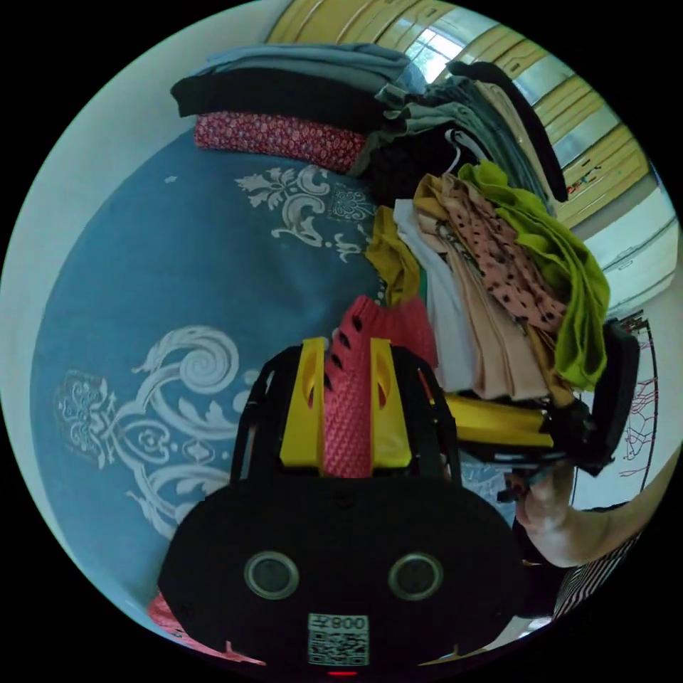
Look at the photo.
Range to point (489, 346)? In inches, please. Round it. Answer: 9 in
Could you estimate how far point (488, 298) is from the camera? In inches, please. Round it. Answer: 9 in
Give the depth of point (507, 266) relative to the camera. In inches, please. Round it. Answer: 8 in
